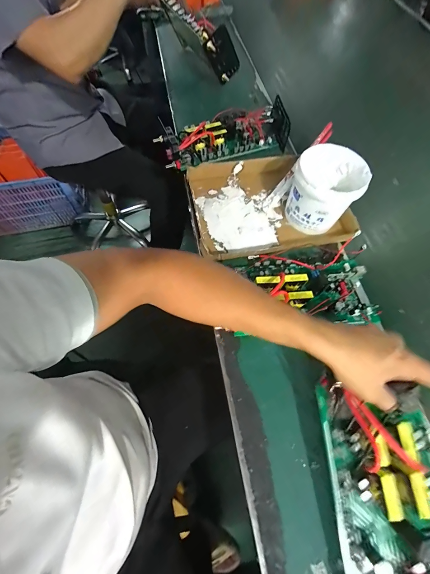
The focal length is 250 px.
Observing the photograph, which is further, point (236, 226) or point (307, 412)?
point (236, 226)

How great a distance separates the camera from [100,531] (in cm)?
30.0

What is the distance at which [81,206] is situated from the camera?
1.315 m

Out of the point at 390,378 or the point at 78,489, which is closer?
the point at 78,489

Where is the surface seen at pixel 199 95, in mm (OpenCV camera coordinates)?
(-47, -583, 769)

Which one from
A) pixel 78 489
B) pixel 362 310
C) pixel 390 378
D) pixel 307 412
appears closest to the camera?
pixel 78 489

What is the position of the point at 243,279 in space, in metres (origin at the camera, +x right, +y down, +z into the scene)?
(0.032, -0.009, 0.291)

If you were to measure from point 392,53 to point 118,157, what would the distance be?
6.139 feet

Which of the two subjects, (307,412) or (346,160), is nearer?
(307,412)

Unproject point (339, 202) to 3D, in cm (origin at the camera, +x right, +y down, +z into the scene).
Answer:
(21.9, -14.8, 44.4)

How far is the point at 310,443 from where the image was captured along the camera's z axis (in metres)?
0.363

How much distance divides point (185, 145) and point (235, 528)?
1.153 meters

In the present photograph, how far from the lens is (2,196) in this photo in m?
1.140

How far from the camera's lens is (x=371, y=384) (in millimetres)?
275

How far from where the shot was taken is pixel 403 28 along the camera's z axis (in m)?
1.369

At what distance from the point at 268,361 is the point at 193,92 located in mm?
816

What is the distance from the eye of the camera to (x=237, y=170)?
1.893 ft

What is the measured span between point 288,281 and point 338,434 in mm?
226

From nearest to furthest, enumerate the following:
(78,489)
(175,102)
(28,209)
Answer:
(78,489) → (175,102) → (28,209)

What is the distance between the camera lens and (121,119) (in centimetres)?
94.2

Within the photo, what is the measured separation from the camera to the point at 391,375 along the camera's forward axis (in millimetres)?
267

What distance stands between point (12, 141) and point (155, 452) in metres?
1.553

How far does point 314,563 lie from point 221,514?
2.134ft
